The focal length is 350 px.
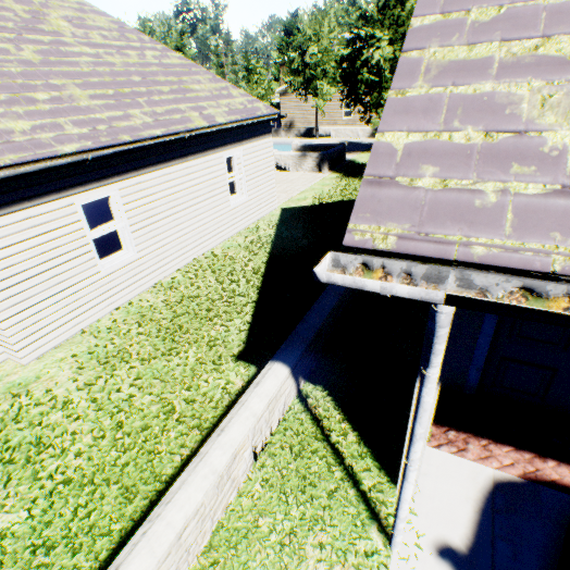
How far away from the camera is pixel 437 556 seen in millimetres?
3510

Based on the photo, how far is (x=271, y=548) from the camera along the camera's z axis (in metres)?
3.69

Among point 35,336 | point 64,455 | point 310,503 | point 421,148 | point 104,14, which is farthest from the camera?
point 104,14

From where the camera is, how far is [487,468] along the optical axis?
429cm

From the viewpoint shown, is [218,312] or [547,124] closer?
[547,124]

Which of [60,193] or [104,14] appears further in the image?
[104,14]

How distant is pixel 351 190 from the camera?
15863 mm

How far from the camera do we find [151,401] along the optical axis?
557 centimetres

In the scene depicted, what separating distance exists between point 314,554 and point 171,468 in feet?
6.96

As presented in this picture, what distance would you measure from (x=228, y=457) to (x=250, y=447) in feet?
1.85

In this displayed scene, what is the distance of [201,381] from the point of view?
235 inches

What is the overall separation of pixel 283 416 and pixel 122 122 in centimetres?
705

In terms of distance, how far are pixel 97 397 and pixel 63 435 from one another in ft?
2.35

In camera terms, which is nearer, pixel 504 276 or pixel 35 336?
pixel 504 276

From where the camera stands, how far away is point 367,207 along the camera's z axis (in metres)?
2.10

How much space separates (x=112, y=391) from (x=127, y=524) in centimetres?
247

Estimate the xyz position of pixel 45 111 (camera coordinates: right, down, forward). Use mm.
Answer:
(-4544, -3275, 6738)

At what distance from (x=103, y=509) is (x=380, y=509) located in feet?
10.9

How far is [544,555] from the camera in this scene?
346 cm

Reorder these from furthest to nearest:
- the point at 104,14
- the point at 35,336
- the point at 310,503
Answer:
the point at 104,14, the point at 35,336, the point at 310,503

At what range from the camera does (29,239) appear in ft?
20.8

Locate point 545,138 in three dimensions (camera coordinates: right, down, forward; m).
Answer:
(1.40, -0.78, 1.89)

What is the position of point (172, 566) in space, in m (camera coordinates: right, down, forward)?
(-1.08, 2.70, 3.25)
